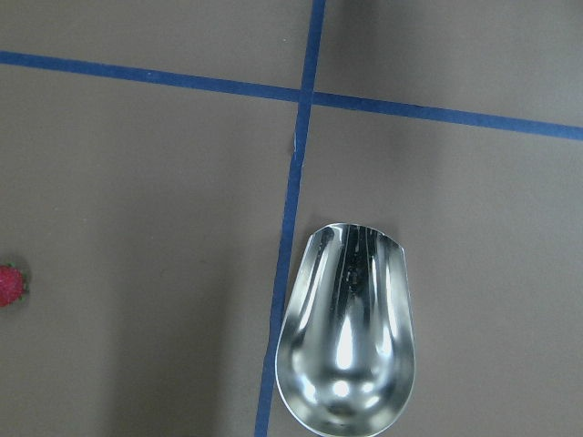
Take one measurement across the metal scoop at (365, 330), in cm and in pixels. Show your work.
Real span: about 9.8 cm
Edges: (281, 330), (413, 330)
Span in pixels = 413 - 281 = 132 px
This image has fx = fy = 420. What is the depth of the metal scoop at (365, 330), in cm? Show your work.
Depth = focal length * real span / span in pixels = 420 * 9.8 / 132 = 31.2 cm
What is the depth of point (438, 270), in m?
0.333
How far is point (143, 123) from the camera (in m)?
0.330
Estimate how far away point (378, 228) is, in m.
0.332
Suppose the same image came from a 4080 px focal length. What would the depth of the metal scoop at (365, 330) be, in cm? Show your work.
Depth = focal length * real span / span in pixels = 4080 * 9.8 / 132 = 302.9 cm
